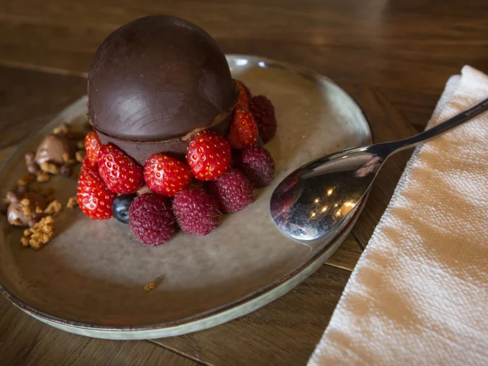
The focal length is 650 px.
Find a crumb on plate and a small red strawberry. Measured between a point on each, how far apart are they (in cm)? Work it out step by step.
Crumb on plate: pixel (39, 233), depth ≈ 29.9 cm
Small red strawberry: pixel (94, 195), depth ≈ 29.9 cm
Difference across the image ≈ 3.1 cm
Depth difference = 29.9 − 29.9 = 0.0 cm
Straight-line distance = √(difference across the image² + depth difference²) = √(3.1² + 0.0²) = 3.1 cm
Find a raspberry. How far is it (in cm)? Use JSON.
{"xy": [151, 219], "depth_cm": 28.1}
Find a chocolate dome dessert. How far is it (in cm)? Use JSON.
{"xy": [159, 87], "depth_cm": 27.7}
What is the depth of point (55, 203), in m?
0.32
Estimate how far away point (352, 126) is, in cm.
32.4
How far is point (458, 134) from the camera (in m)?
0.29
